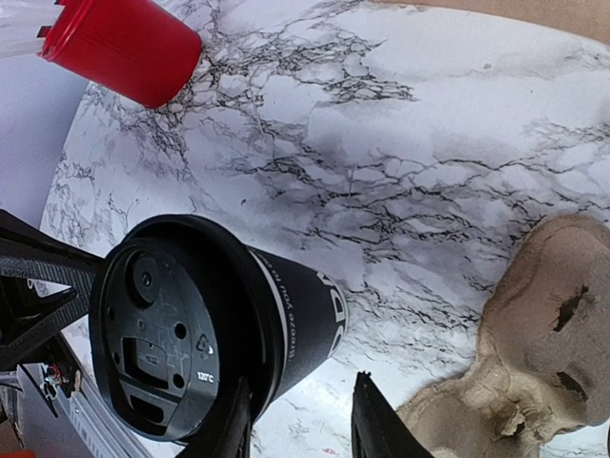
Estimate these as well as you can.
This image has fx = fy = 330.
Operator: Tell me how far it is between the surface at (268, 338) and the surface at (376, 147).
Robot: Best guess: 15.1 cm.
Operator: How far away from the viewer does the surface at (45, 175) sit?
Robot: I'd say 47.5 cm.
Operator: What's the depth of the surface at (246, 389) in this frame?
Robot: The depth is 8.7 cm.
Operator: Depth reading at the surface at (376, 147)?
Robot: Approximately 20.4 cm.
Operator: How far does the surface at (268, 338) lie from the point of view of this shot?
Robot: About 9.4 cm from the camera.
Operator: Determine the distance from the surface at (218, 19) to the surface at (94, 31).
Robot: It comes to 14.5 cm.
Operator: The surface at (218, 19) — depth?
Robot: Close to 30.9 cm.
Operator: Estimate how far from the lens the surface at (81, 87) is.
Robot: It's about 47.4 cm away.
